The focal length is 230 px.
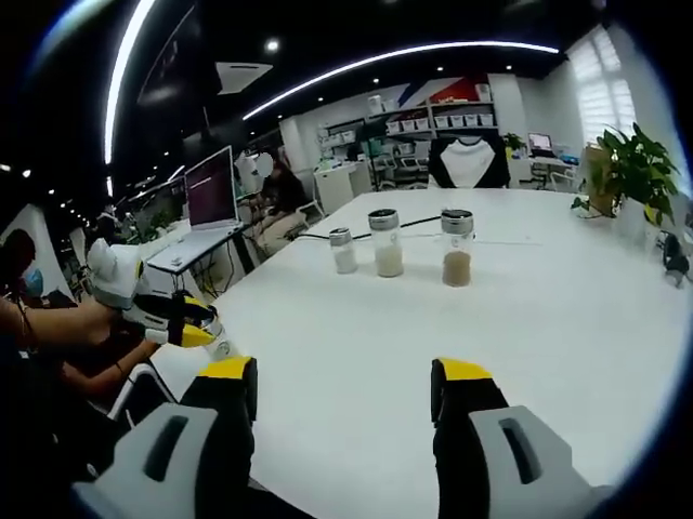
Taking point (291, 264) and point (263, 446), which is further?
point (291, 264)

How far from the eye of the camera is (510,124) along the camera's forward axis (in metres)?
2.933

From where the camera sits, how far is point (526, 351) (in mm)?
203

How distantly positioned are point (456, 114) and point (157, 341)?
521.3 cm

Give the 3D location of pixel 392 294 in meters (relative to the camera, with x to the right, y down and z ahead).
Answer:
(0.086, 0.062, 0.390)

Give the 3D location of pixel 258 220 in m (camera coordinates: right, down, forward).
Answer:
(-0.815, -0.376, 2.056)

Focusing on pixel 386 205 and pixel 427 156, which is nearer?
pixel 386 205

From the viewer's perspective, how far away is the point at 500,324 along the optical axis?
25.8 centimetres

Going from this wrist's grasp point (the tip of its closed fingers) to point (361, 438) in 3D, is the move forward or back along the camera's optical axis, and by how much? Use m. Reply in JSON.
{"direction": "forward", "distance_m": 0.051}

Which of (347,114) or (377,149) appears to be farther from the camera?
(347,114)

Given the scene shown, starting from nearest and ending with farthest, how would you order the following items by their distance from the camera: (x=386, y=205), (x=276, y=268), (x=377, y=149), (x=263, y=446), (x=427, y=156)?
(x=263, y=446), (x=276, y=268), (x=386, y=205), (x=377, y=149), (x=427, y=156)

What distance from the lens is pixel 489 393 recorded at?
6.6cm

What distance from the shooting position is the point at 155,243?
1881 millimetres

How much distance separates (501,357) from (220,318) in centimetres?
50.6

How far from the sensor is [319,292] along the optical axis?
0.447 meters

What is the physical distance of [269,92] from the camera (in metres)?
3.524

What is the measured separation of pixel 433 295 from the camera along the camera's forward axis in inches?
14.13

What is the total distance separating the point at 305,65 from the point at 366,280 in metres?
4.298

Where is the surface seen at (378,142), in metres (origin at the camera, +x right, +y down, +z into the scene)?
(0.570, -1.916, 3.352)

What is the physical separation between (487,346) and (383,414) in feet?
0.517

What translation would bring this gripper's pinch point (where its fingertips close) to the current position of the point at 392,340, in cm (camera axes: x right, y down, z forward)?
(5.7, 5.7, 17.0)

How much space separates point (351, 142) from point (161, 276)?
15.897 feet

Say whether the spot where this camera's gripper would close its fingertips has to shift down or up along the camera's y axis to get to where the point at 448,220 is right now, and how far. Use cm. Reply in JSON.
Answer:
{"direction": "up", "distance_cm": 11.7}

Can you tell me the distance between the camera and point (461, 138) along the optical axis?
1002 mm

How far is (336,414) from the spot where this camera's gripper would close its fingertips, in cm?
14.7

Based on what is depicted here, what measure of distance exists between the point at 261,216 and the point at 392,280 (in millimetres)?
1956

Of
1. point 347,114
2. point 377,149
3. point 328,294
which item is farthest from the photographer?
point 347,114
